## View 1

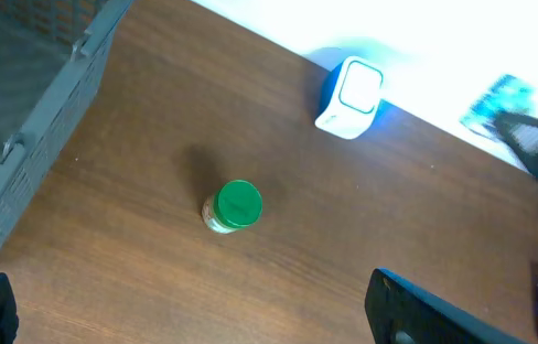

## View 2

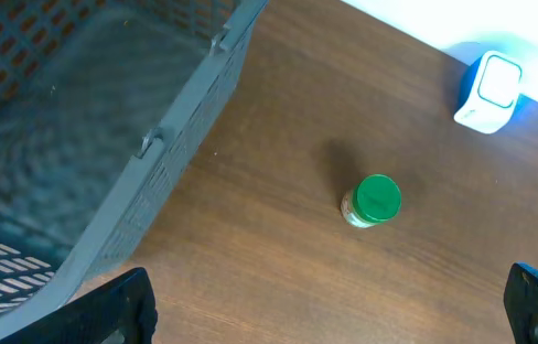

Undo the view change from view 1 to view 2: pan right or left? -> Right
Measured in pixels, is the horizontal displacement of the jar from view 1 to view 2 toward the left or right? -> Right
